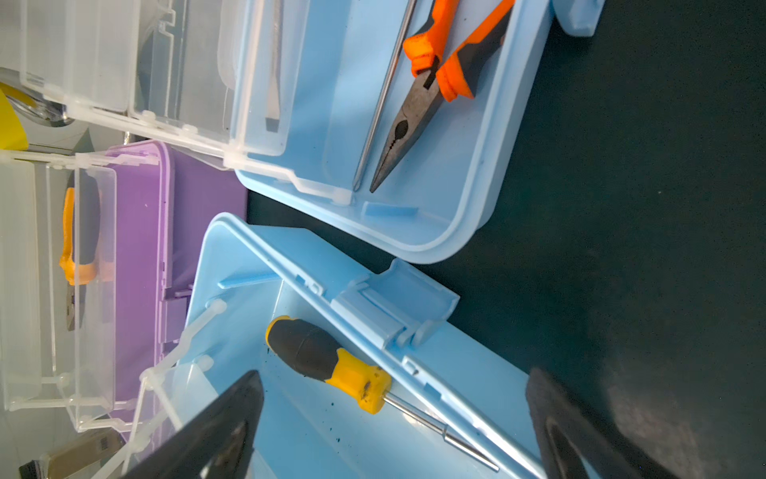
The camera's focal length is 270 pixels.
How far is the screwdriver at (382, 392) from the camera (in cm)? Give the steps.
True size ≈ 15.7 cm
Edges: (268, 326), (467, 442)
Size in pixels = √((467 − 268)² + (442 − 326)²) = 230 px
Depth = focal length × true size / size in pixels = 270 × 15.7 / 230 = 18.4 cm
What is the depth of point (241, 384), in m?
0.090
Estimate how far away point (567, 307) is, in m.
0.141
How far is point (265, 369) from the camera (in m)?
0.261
